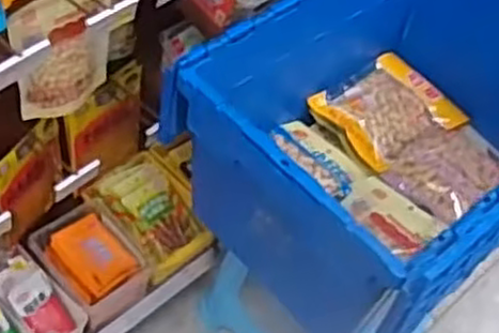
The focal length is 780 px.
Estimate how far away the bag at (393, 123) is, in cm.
130.3
